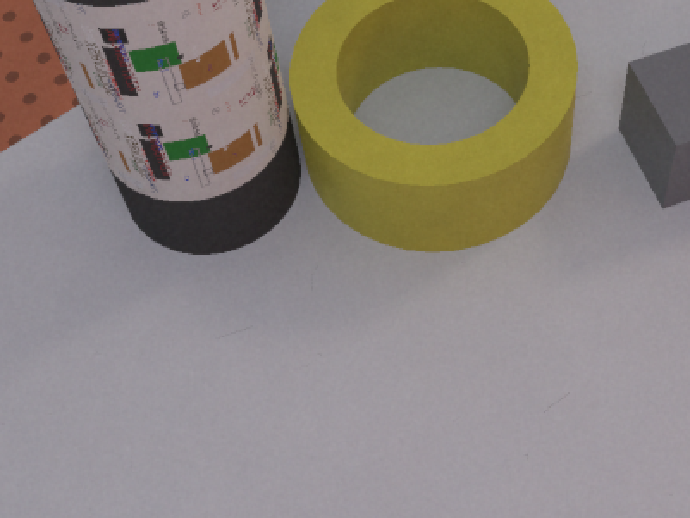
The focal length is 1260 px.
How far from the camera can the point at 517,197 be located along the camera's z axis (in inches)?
19.26

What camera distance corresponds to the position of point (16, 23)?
1.569 m

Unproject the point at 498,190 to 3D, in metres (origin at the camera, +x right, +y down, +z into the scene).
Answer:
(0.058, -0.026, 0.478)

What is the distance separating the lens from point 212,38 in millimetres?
416

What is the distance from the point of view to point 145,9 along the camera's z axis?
0.392 meters

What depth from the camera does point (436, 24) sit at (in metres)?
0.531

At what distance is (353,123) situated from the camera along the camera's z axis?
48.5 centimetres

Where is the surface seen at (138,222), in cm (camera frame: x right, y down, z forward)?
(-8.5, -1.5, 52.0)

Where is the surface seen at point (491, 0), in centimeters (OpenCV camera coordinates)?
(5.9, -10.4, 50.9)

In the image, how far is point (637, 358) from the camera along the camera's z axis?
0.475m

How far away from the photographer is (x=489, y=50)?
532 mm

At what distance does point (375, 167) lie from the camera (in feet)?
1.552
